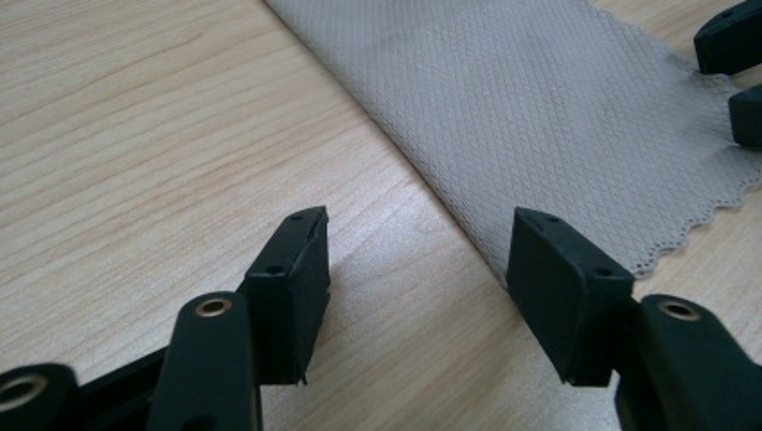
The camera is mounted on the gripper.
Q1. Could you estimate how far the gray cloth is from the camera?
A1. 0.142 m.

